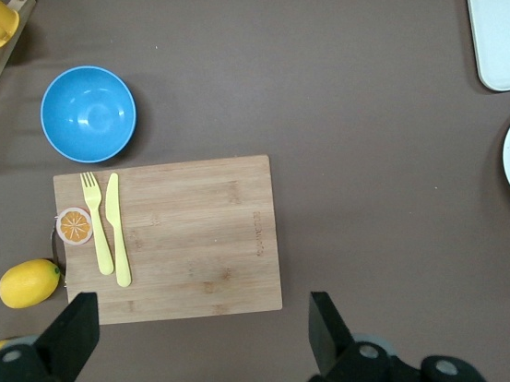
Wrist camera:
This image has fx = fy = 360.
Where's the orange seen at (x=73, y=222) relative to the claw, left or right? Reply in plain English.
To line up with the orange seen at (x=73, y=222), the gripper must shift left.

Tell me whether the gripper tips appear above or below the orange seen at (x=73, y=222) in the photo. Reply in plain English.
In the photo, the gripper tips are below the orange seen at (x=73, y=222).

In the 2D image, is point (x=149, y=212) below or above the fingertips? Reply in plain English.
Point (x=149, y=212) appears above the fingertips in the 2D image.

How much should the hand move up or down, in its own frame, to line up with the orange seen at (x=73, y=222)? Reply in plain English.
The up/down move of the end effector in its own frame that lines it up with the orange seen at (x=73, y=222) is 0.059m down.

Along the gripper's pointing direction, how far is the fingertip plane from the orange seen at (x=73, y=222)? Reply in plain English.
In the gripper's forward direction, the gap from the tips to the orange seen at (x=73, y=222) measures 0.371m.

